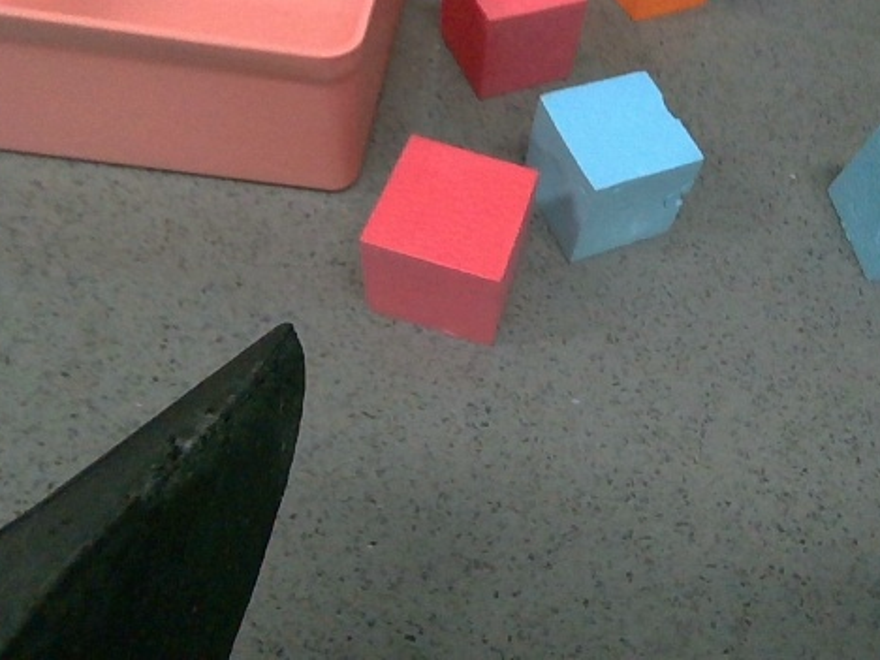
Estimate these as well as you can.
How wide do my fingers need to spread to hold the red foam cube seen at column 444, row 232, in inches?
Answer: 2.4 in.
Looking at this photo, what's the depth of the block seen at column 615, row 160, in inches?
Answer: 13.0 in.
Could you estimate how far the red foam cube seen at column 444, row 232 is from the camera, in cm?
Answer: 30.0 cm.
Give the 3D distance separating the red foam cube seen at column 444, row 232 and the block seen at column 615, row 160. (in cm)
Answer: 8.3 cm.
